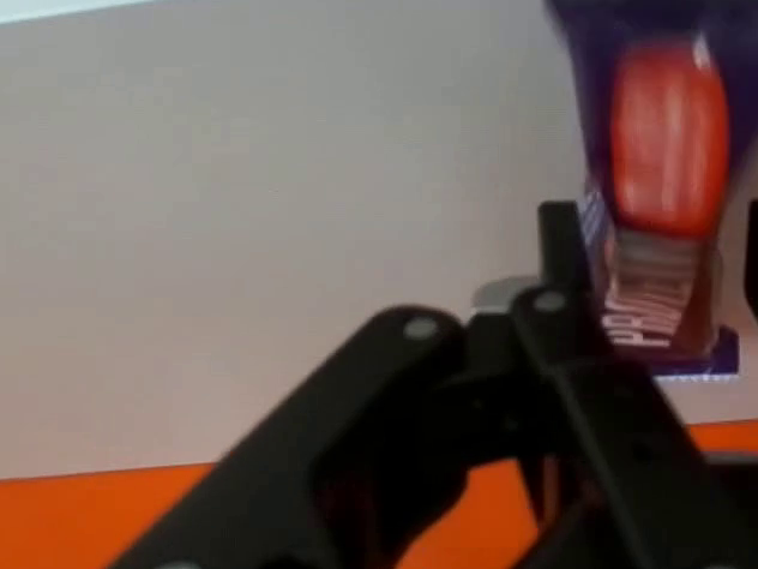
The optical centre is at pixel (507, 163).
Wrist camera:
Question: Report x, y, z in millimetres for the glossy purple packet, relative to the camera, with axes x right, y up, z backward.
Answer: 31, 25, -147

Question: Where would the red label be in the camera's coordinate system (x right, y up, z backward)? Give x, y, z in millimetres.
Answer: 27, 10, -148

